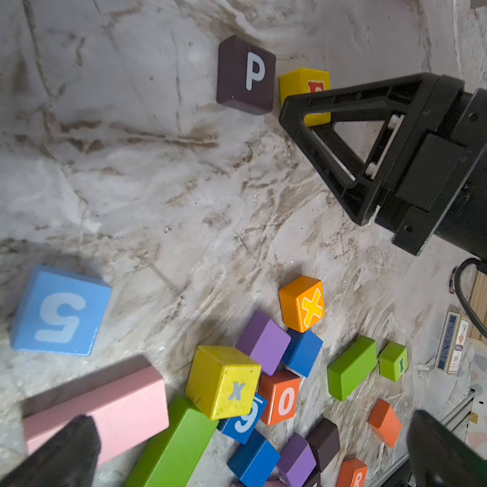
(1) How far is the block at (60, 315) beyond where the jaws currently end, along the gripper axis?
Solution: 4.1 centimeters
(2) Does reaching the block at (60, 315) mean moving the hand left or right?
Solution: Left
